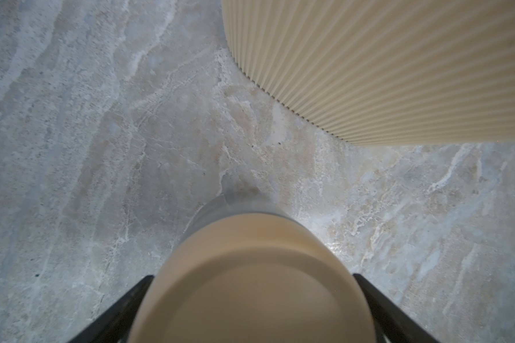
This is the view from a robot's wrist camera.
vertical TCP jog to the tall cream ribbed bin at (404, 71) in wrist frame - up by 3.4 inches
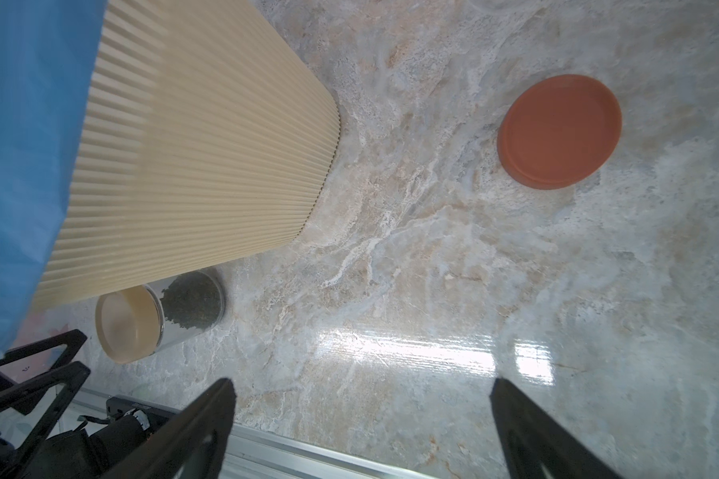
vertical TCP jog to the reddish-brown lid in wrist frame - up by 2.8 inches
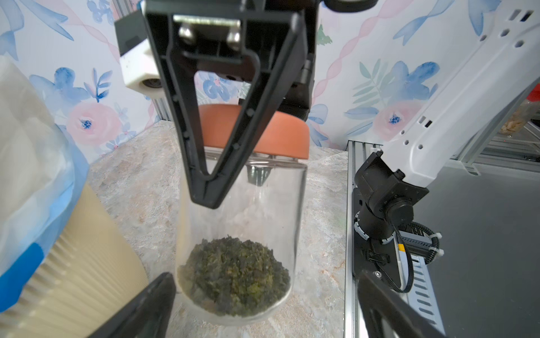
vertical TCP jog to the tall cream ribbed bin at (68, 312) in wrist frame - down by 2.2 inches
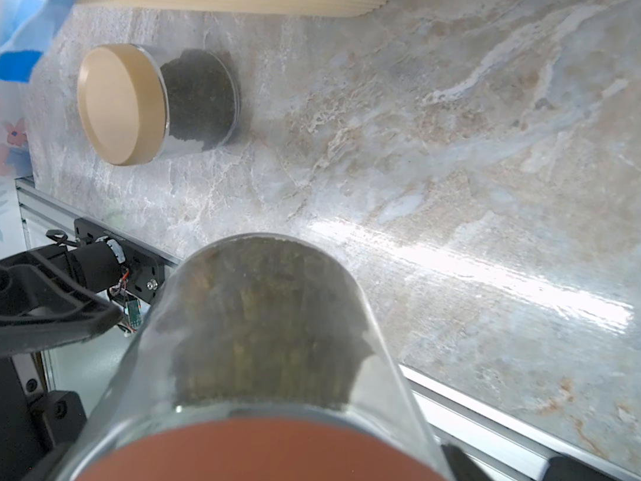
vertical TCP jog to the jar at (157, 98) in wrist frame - up by 1.8 inches
